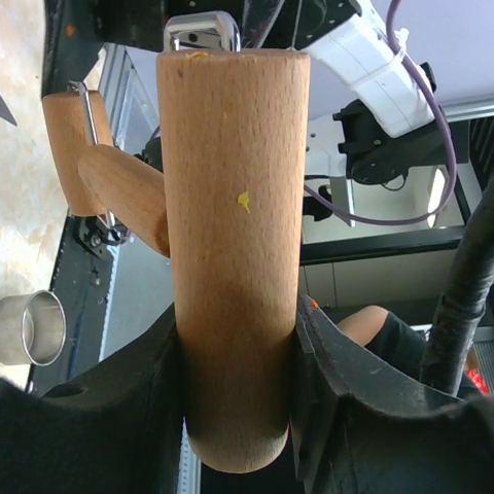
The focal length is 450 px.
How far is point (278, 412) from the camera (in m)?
0.114
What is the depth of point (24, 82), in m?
0.493
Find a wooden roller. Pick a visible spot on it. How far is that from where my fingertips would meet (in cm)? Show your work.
Where the fingertips would meet: at (244, 304), depth ≈ 14.9 cm
Wooden roller: at (232, 95), depth ≈ 8.4 cm
Forward = object depth - fingertip depth = 8.4 - 14.9 = -6.5 cm
Right of the fingertips ≈ -0.2 cm
Down from the fingertips ≈ -4.8 cm
Straight-line distance = sqrt(forward^2 + right^2 + down^2) = sqrt((-6.5)^2 + (-0.2)^2 + (-4.8)^2) = 8.1 cm
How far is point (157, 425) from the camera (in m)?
0.081
